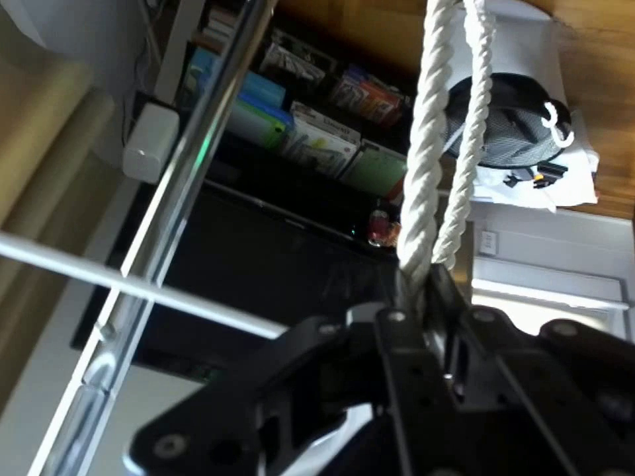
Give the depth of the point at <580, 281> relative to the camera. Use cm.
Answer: ~236.0 cm
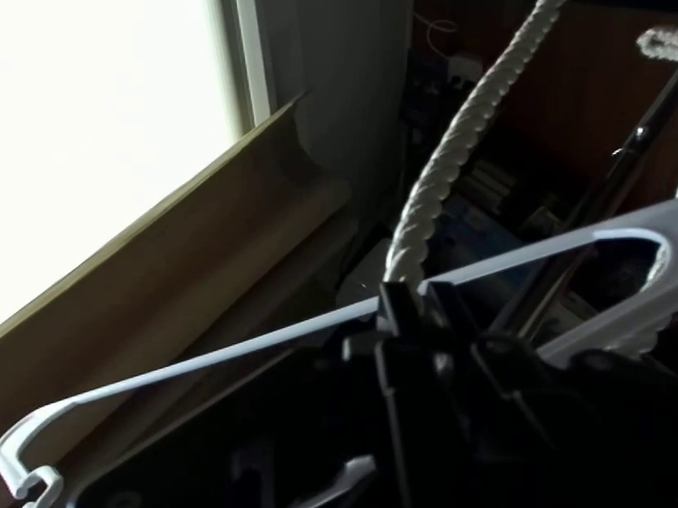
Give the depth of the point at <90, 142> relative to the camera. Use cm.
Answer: ~90.8 cm
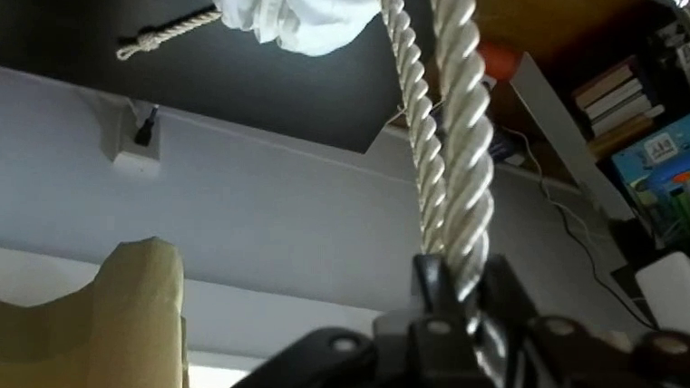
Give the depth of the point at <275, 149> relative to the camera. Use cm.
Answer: ~135.1 cm
